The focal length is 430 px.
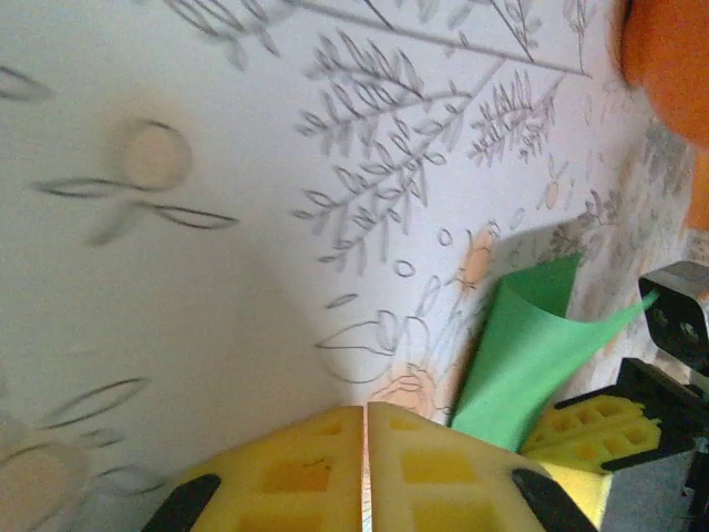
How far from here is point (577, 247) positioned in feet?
0.61

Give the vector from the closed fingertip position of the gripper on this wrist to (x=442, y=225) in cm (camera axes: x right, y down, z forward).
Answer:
(1.8, -4.4, 0.7)

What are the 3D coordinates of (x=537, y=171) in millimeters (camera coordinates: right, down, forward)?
(55, -29, 132)

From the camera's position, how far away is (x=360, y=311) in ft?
0.29

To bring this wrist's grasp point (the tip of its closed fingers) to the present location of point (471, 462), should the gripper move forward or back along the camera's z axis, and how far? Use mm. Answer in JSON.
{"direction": "back", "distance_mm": 27}

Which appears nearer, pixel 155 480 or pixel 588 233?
pixel 155 480

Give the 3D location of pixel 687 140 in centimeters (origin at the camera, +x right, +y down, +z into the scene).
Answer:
(12.1, -4.6, 15.6)

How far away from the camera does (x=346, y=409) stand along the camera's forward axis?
8.6 centimetres

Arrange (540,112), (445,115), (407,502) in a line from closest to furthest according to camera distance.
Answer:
(407,502), (445,115), (540,112)

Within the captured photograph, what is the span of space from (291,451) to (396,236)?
0.04 metres

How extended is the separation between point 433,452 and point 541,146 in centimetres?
9.9

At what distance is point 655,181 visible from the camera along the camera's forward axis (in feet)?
0.89

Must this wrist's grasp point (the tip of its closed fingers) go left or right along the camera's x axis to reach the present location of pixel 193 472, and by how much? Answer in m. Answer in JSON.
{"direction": "left", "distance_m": 0.027}

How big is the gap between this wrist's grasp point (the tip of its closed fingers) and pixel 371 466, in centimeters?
2.8

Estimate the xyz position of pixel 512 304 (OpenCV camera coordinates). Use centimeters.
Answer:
(4.7, 1.1, 13.1)

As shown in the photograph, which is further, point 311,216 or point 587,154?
point 587,154

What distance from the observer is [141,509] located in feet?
0.20

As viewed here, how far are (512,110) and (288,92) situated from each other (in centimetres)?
7.1

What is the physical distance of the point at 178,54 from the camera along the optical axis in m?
0.05

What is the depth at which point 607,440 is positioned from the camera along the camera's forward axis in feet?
0.63

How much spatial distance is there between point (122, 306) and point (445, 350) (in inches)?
3.45

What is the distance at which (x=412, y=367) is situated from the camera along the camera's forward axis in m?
0.11

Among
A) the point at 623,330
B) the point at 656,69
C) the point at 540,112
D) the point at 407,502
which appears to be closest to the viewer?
the point at 407,502

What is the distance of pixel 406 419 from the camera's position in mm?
82

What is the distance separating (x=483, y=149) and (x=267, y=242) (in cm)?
6.4

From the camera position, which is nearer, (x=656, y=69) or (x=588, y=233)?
(x=656, y=69)

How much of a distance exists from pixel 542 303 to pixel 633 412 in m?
0.09
